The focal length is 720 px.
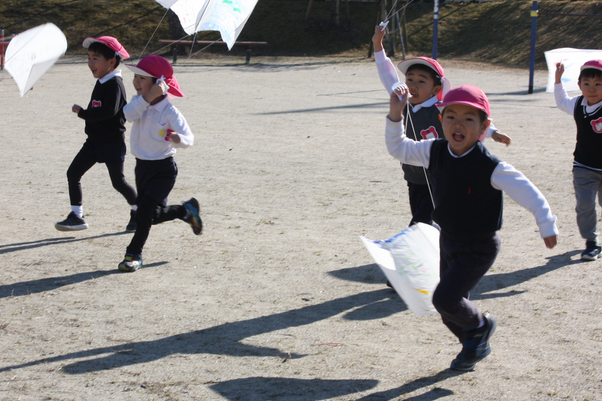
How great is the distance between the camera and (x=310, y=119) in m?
11.7

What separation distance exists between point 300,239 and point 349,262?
59 cm

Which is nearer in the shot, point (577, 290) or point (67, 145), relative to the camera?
point (577, 290)

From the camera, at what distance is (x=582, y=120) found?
572 cm

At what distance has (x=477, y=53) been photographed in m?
22.5

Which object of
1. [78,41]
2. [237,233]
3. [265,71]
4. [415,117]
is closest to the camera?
[415,117]

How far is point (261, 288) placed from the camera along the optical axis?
4.90m

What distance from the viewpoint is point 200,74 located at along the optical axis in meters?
18.2

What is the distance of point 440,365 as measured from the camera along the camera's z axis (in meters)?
3.86

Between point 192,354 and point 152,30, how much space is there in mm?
21253

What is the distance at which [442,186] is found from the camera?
364cm

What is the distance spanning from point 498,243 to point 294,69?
658 inches

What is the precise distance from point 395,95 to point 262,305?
1621 millimetres

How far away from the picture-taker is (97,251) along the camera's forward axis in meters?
5.58

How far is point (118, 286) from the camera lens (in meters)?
4.87

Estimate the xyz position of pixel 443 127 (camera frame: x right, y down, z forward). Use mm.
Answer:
(710, -367, 3675)

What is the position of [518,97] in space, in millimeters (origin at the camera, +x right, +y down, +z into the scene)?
(4383, -2095, 14961)

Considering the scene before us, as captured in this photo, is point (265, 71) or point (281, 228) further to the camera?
point (265, 71)

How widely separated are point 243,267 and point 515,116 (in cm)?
820

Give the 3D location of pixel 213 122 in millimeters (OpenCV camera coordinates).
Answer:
(-1370, -1215, 11196)

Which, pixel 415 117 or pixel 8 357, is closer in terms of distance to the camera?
pixel 8 357

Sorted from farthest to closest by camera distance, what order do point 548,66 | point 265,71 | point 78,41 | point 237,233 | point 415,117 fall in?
point 78,41 → point 265,71 → point 548,66 → point 237,233 → point 415,117

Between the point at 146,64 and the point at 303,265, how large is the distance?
1.87 meters
